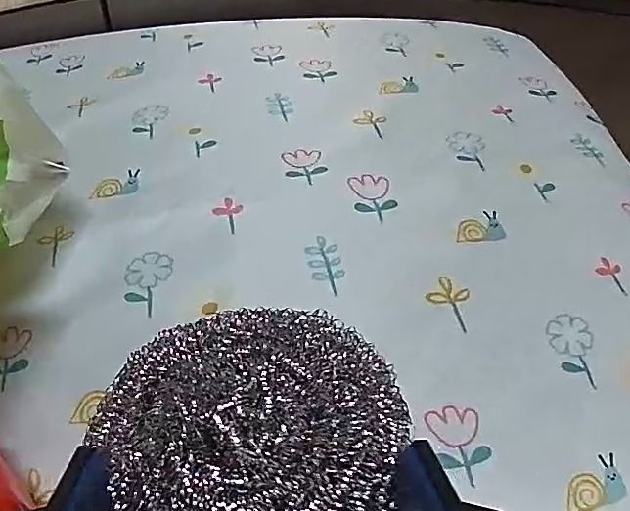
nearer to lens (the point at <596, 503> / the point at <396, 274>): the point at <596, 503>
point-to-point distance the point at <295, 377>–the point at <293, 30>: 0.242 m
camera-nearest of the point at <293, 30> and the point at <295, 377>: the point at <295, 377>
true distance the point at <169, 48> to the point at <596, 503>: 0.285 m
